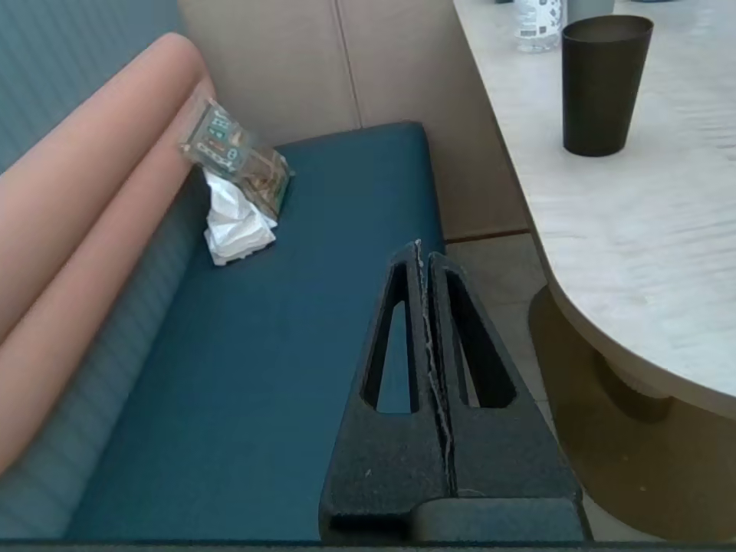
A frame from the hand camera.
Out of pixel [86, 481] and pixel [547, 368], which is closer in?

It looks like pixel [86, 481] is nearer.

Can you measure pixel [86, 481] to pixel [386, 120]?

They're about 1.110 metres apart.

Along the viewing direction, how far away is pixel [55, 507]?

0.589 metres.

closer one? pixel [75, 522] / pixel [191, 83]

pixel [75, 522]

the depth at pixel [386, 120]?

The camera is 1.402 metres from pixel [386, 120].

Let me know the depth of pixel [354, 228].

Maybe 0.983 metres.

How far is it from pixel [191, 83] over to pixel [55, 507]?

Roughly 0.807 metres.

